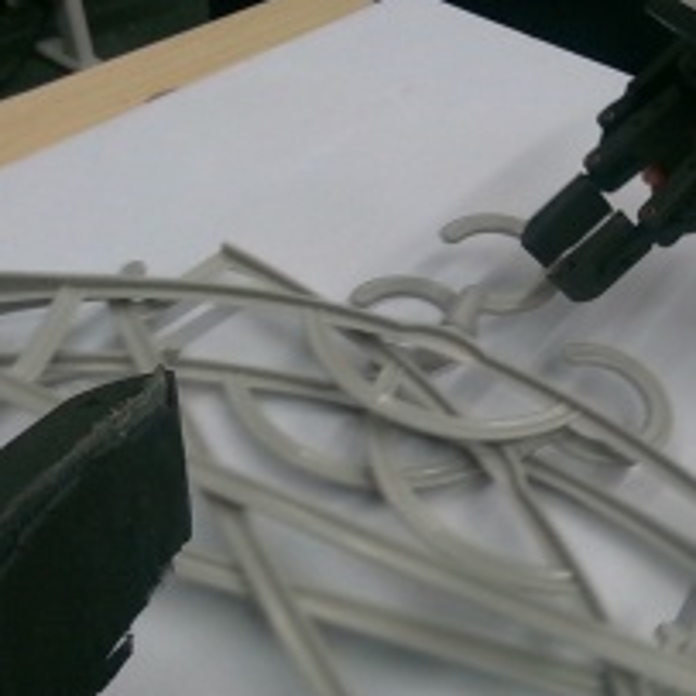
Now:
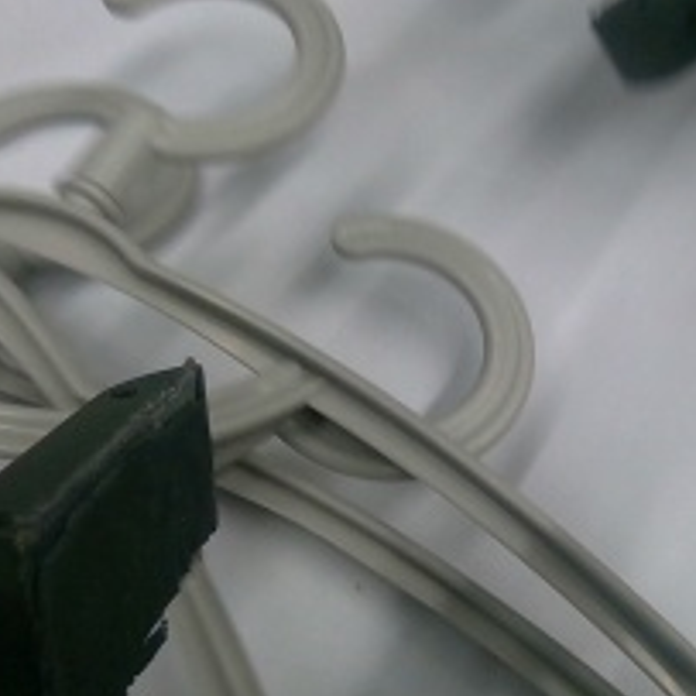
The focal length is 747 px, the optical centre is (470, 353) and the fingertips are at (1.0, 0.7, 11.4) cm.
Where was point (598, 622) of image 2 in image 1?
out of view
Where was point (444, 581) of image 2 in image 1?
[640, 514]
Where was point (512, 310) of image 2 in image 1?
[661, 392]
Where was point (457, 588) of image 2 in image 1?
[648, 516]
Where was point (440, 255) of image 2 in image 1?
[620, 364]
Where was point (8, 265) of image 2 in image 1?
[417, 358]
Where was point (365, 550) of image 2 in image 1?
[597, 500]
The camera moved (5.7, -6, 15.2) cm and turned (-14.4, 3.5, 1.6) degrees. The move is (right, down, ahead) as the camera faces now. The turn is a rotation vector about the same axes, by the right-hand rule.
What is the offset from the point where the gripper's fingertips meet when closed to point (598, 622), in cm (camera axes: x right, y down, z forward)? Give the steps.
In image 1: out of view, so can't triangulate
Depth by eye ≈ 15.2 cm
Right of the camera = (x − centre x) × depth ÷ focal length = (598 − 470) × 15.2 ÷ 747 = 2.6 cm
Down from the camera = (y − centre y) × depth ÷ focal length = (622 − 353) × 15.2 ÷ 747 = 5.5 cm
From the fingertips = (right, down, depth) − fingertips = (2.6, 5.5, 15.2) − (1.0, 0.7, 11.4) = (1.6, 4.8, 3.8) cm
Between the fingers? no
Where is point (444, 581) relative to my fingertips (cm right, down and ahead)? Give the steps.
In image 1: (640, 514)
Lens distortion: small
Corrected for the turn = (640, 514) rotated by (14.4, -3.5, -1.6) degrees = (591, 319)
Parallax in y = 319 − 581 = -262 px
Pixels from centre = 319 − 353 = -34 px
Depth = (focal length × move down − pixels from centre × move ahead) ÷ parallax = (747 × (-6) − (-34) × 15.2) ÷ (-262) = (-4482 − (-516.8)) ÷ (-262) = -3965.2 ÷ (-262) = 15.1 cm
Right of the camera = (x − centre x) × depth ÷ focal length = (444 − 470) × 15.1 ÷ 747 = -0.5 cm
Down from the camera = (y − centre y) × depth ÷ focal length = (581 − 353) × 15.1 ÷ 747 = 4.6 cm
From the fingertips = (right, down, depth) − fingertips = (-0.5, 4.6, 15.1) − (1.0, 0.7, 11.4) = (-1.5, 3.9, 3.7) cm
Between the fingers? no
